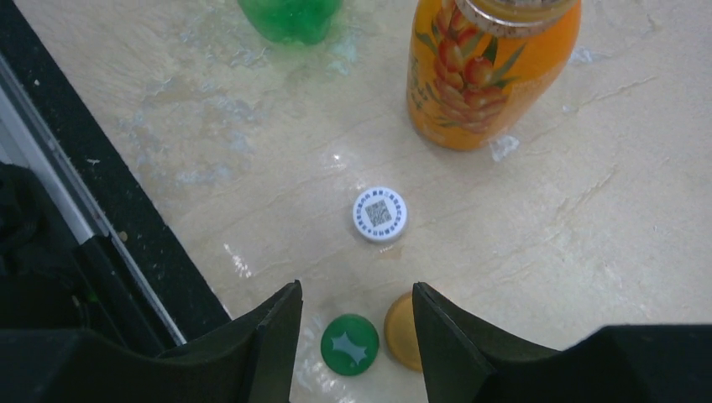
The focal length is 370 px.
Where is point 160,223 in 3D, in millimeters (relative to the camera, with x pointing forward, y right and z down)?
(219, -122, 11)

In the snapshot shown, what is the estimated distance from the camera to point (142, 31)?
0.783 ft

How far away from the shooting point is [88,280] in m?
0.207

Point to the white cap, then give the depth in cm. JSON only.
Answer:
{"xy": [379, 214], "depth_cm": 19.4}

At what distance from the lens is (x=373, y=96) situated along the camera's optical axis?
21.7cm

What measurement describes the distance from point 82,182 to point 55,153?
0.028 m

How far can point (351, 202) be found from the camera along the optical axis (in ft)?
0.684

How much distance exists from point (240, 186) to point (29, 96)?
16.8cm

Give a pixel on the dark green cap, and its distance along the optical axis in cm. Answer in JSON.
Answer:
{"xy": [349, 344], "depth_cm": 18.4}

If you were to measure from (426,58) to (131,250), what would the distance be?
0.674ft

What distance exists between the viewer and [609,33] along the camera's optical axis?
0.211m

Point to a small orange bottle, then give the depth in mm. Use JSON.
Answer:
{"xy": [486, 76], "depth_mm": 129}

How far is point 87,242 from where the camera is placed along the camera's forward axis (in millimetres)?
214

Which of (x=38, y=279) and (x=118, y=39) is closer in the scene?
(x=38, y=279)

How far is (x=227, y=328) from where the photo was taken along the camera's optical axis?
0.093 meters

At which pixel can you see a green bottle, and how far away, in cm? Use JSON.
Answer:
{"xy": [290, 18], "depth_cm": 20.0}

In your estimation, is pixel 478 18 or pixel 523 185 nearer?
pixel 478 18

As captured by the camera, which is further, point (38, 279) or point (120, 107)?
point (120, 107)

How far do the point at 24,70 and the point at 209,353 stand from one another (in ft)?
0.956

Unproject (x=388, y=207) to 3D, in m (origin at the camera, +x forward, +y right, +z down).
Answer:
(0.194, 0.014, 0.001)

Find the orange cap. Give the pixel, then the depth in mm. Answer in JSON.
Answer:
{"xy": [400, 329], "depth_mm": 184}

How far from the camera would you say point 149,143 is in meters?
0.225
